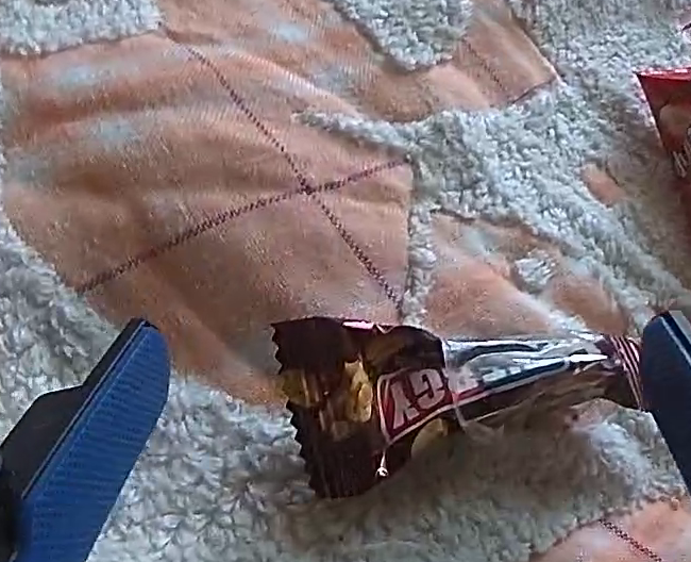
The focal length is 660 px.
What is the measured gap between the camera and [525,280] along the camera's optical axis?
15.6 cm

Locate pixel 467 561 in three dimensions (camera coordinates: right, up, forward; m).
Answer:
(0.023, -0.056, 0.120)

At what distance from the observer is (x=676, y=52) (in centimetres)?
23.0

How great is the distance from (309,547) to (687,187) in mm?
159

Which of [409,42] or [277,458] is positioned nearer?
[277,458]

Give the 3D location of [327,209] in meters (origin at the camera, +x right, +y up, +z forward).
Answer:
(-0.004, 0.016, 0.147)

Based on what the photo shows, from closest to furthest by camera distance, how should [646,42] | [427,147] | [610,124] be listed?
[427,147]
[610,124]
[646,42]

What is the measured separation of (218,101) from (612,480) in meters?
0.129

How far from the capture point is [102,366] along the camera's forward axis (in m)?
0.095

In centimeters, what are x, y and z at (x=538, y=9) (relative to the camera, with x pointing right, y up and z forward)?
(6.6, 9.2, 20.3)

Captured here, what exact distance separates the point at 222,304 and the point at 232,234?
0.016 metres

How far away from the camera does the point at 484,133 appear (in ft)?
0.567

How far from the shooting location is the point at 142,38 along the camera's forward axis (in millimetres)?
156

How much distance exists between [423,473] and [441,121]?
92mm

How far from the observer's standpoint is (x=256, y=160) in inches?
5.77

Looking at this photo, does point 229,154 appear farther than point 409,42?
No

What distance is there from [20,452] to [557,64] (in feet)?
0.639

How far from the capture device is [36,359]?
4.67 inches

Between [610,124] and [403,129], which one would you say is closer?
[403,129]

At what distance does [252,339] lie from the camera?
13.3cm

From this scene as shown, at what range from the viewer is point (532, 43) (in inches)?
7.90

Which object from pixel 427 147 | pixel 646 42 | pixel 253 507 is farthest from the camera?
pixel 646 42

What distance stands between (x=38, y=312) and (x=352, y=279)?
6.7cm
